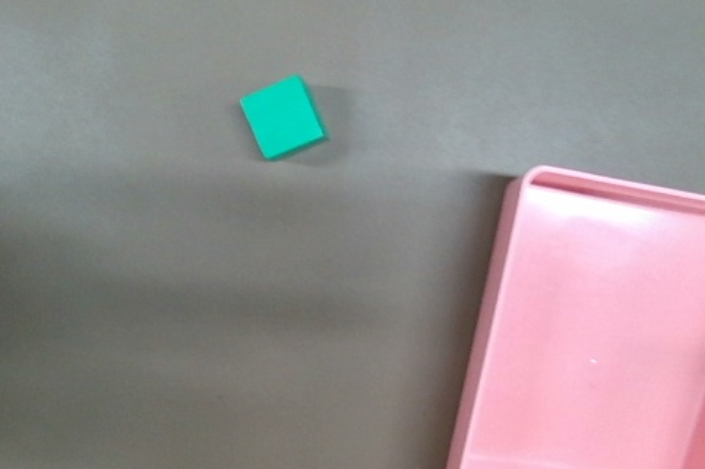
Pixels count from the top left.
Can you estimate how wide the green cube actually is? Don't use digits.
Two inches
